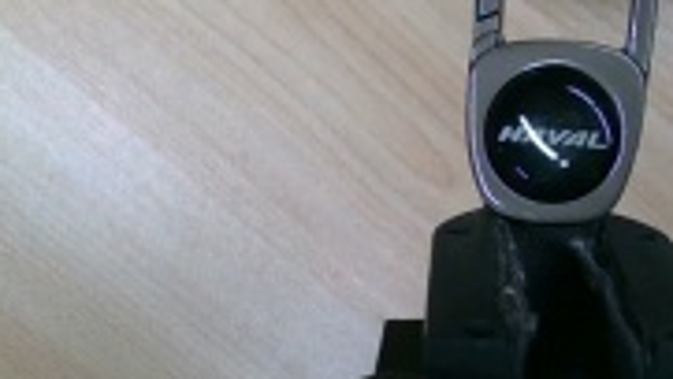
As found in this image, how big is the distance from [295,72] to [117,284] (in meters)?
0.075

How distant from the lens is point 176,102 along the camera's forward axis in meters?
0.224

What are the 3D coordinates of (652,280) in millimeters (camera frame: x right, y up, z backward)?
(34, -10, -84)

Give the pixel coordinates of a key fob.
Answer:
(559, 128)

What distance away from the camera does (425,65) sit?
0.211 m

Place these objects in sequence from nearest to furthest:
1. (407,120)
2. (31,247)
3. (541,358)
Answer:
(541,358) → (407,120) → (31,247)

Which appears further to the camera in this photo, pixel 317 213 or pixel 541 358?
pixel 317 213

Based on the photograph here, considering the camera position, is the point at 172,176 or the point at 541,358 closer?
the point at 541,358

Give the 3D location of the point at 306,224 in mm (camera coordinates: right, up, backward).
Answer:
(-7, -10, -219)

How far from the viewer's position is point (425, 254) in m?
0.213

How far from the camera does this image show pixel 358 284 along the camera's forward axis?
0.217 meters

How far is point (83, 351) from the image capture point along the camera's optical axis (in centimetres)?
23.2

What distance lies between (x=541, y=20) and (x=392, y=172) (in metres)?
0.055

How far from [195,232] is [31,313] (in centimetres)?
5.1

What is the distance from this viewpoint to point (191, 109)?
224mm

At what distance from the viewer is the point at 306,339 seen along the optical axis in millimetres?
220

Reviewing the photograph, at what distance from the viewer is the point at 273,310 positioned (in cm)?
22.1

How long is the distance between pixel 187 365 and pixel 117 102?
7.2 cm
